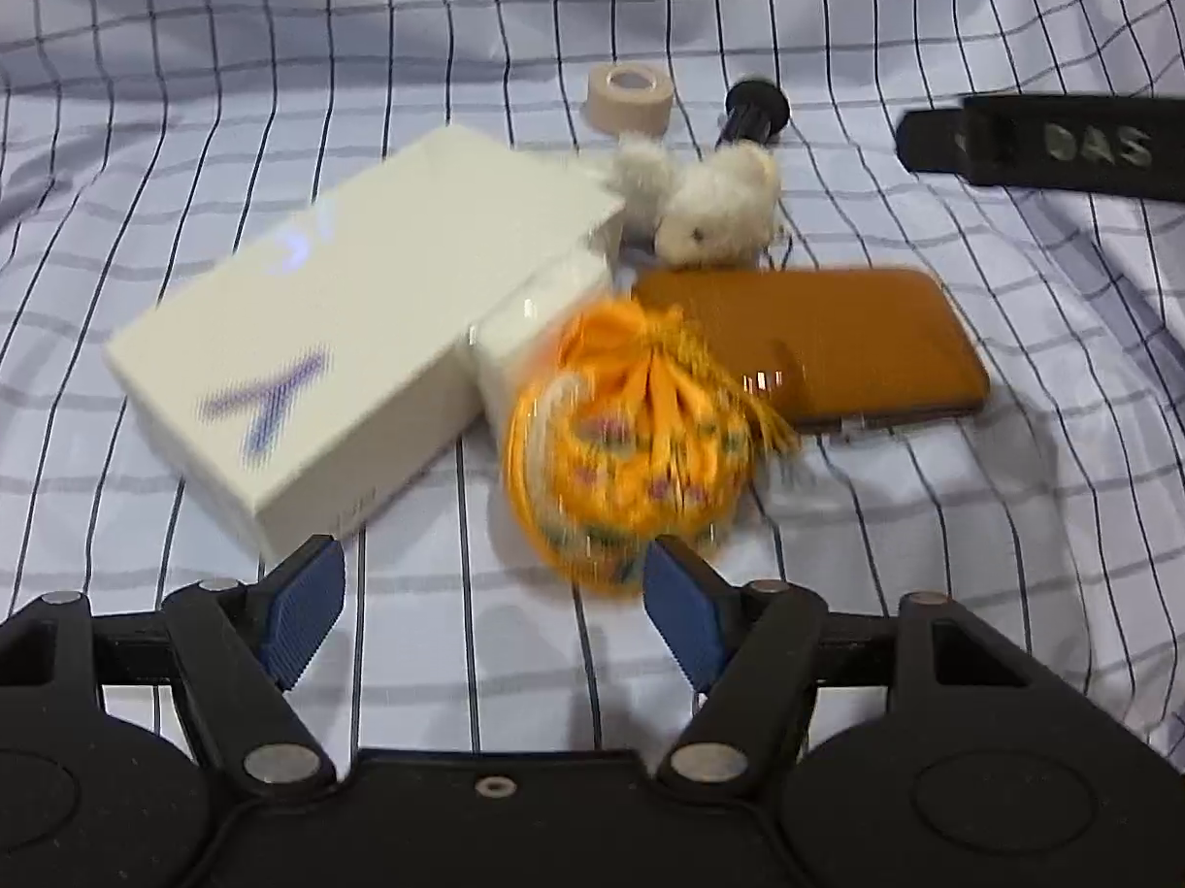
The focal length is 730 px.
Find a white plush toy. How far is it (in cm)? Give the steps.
Position in the image: (715, 211)
Edges: (675, 265), (680, 163)
Size in pixels = sqrt((680 - 675)**2 + (265 - 163)**2) = 102 px
Real size ~ 4.2 cm
Depth = focal length * real size / size in pixels = 730 * 4.2 / 102 = 30.1 cm
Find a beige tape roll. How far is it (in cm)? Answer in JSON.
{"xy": [629, 96], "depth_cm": 36.3}
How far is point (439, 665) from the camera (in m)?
0.20
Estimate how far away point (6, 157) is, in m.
0.33
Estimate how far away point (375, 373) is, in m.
0.21
